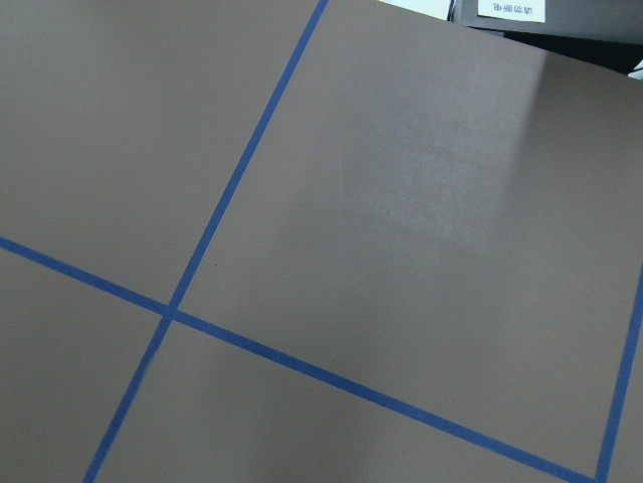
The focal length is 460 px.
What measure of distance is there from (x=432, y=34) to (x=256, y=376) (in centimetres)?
39.9

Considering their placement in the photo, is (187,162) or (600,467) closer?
(600,467)

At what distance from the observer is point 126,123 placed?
0.485m

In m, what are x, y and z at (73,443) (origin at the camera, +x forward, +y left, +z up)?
(0.402, 0.216, -0.176)

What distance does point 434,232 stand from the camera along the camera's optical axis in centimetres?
44.6

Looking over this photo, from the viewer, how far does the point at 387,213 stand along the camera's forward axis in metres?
0.452

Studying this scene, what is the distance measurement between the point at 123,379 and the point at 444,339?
29.0 cm

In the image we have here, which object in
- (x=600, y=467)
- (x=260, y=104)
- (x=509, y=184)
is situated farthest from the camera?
(x=260, y=104)

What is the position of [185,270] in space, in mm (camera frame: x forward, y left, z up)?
(441, 130, -29)

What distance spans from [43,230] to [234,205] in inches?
7.42

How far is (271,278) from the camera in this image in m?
0.437

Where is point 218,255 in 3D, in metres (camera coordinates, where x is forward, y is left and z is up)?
(0.444, 0.100, -0.014)

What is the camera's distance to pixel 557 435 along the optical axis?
39.5 centimetres

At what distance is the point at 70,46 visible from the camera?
51.2 cm

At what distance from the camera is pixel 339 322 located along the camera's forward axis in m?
0.425

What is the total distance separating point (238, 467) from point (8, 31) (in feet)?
1.729

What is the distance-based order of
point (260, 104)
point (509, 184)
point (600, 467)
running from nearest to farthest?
point (600, 467)
point (509, 184)
point (260, 104)

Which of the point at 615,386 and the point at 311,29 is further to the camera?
the point at 311,29

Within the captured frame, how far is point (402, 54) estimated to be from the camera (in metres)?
0.500

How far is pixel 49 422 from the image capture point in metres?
0.407

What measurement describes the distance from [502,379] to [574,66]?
1.099 feet

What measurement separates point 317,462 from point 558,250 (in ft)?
0.957

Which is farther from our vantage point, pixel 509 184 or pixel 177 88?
pixel 177 88
